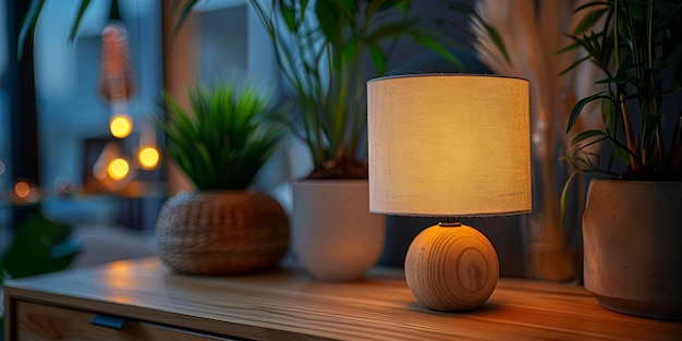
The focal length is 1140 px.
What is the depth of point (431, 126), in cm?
133.8
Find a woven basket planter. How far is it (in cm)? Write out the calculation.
Pixel: (221, 232)
Opposite edges: (157, 233), (288, 231)
Size in the image = √((288 - 157)² + (233 - 231)²) = 131 px
True size ≈ 19.0 cm
Depth = focal length · true size / size in the image = 1140 · 19.0 / 131 = 165.3 cm
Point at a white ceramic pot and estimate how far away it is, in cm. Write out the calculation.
Pixel: (336, 229)
Opposite edges: (317, 180), (355, 279)
Size in the image = √((355 - 317)² + (279 - 180)²) = 106 px
True size ≈ 14.8 cm
Depth = focal length · true size / size in the image = 1140 · 14.8 / 106 = 159.2 cm
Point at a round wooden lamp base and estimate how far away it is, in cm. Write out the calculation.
Pixel: (451, 268)
Opposite edges: (405, 263), (498, 273)
Size in the image = √((498 - 405)² + (273 - 263)²) = 94 px
True size ≈ 11.2 cm
Depth = focal length · true size / size in the image = 1140 · 11.2 / 94 = 135.8 cm
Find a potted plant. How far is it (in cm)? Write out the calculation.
Pixel: (220, 182)
Opposite edges: (220, 84), (222, 271)
Size in the image = √((222 - 220)² + (271 - 84)²) = 187 px
True size ≈ 27.8 cm
Depth = focal length · true size / size in the image = 1140 · 27.8 / 187 = 169.5 cm
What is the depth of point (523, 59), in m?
1.567
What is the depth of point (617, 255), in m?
1.349
